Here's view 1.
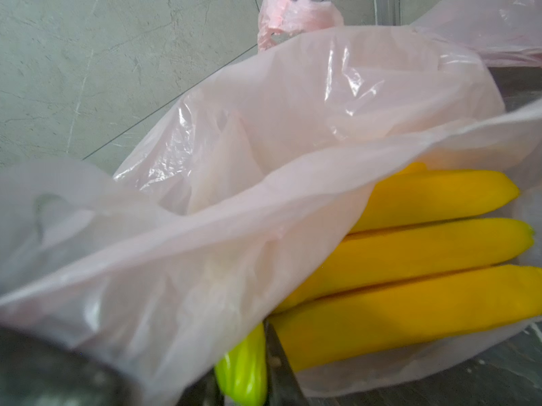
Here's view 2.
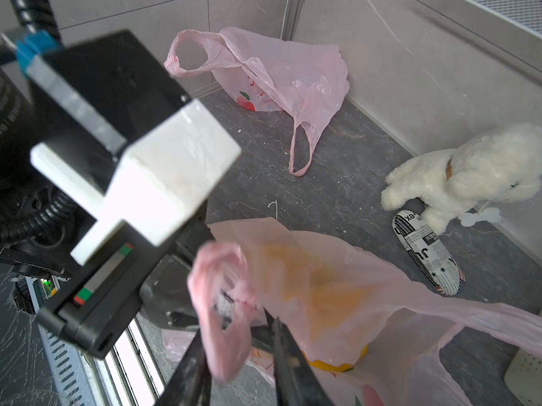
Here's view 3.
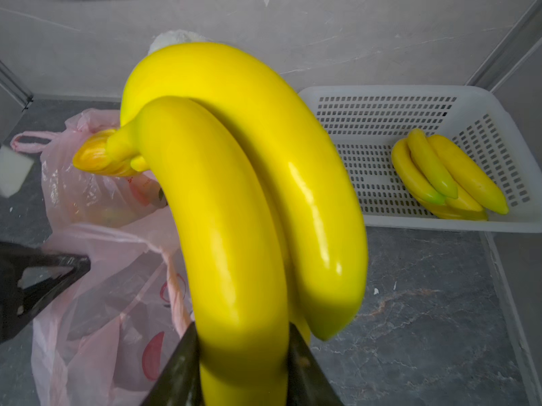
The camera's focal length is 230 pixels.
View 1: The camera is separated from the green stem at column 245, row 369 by 6cm.
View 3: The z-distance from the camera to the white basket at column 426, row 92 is 46cm.
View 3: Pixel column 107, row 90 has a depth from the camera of 59cm.
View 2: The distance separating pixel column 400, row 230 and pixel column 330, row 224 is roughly 14cm.
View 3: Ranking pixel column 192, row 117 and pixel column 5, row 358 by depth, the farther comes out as pixel column 5, row 358.
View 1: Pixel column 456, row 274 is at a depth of 12cm.
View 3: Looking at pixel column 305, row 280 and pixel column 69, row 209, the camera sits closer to pixel column 305, row 280.
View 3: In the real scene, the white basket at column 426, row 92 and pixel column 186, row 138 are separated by 53cm, point to point.
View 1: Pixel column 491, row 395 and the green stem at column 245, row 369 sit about 18cm from each other.
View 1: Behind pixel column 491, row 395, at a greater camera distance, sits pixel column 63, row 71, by 15cm.
